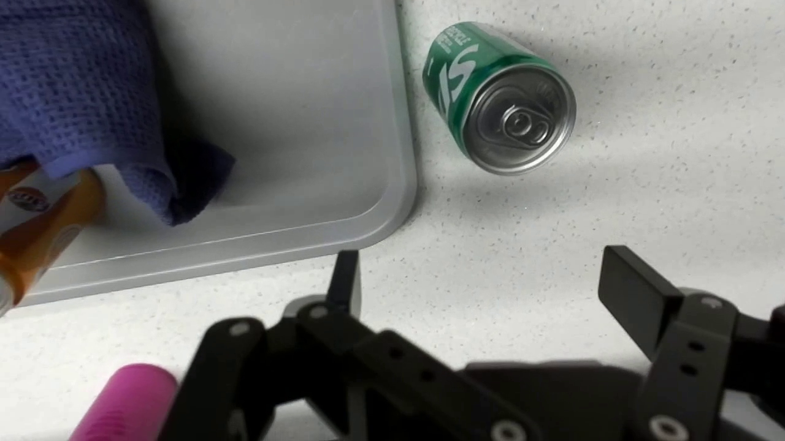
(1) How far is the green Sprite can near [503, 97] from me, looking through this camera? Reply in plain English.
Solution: The z-distance from the camera to the green Sprite can near [503, 97] is 19.8 centimetres.
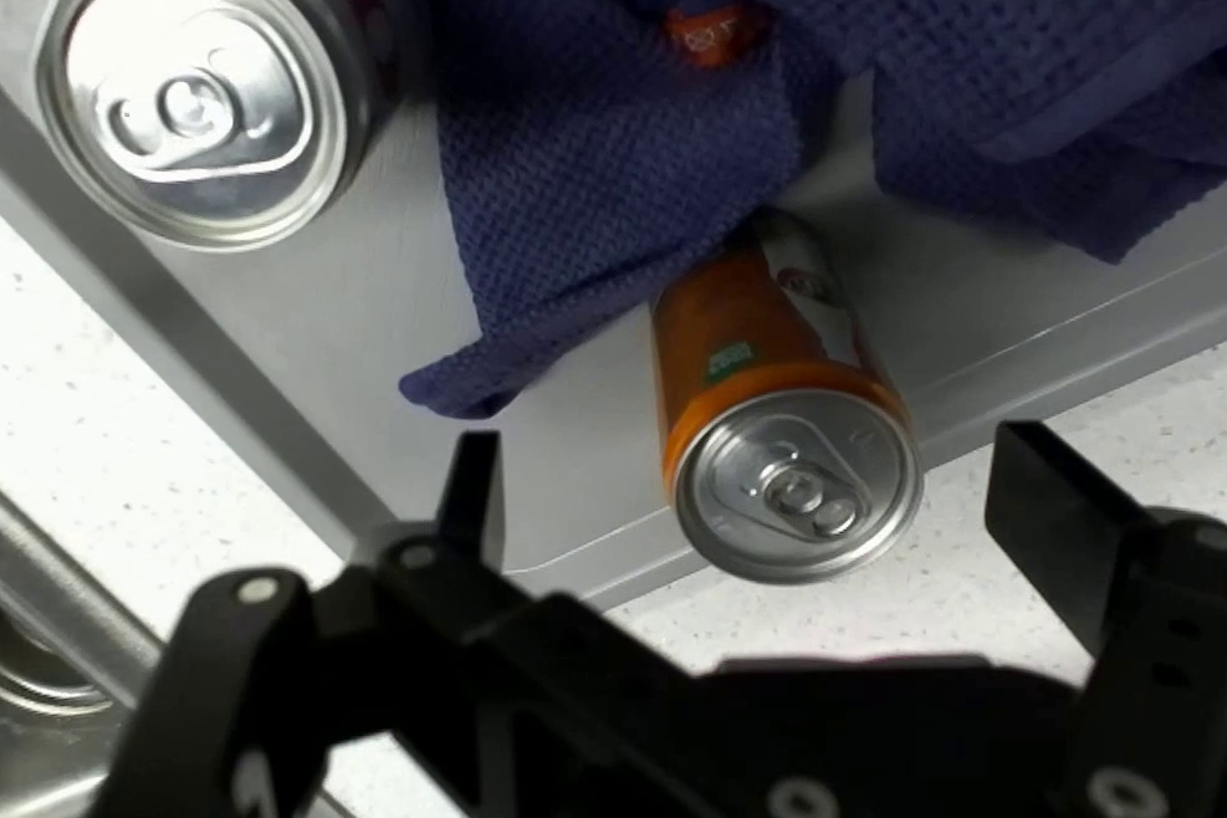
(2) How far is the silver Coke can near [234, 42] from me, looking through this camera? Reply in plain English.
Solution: The z-distance from the camera to the silver Coke can near [234, 42] is 15.4 centimetres.
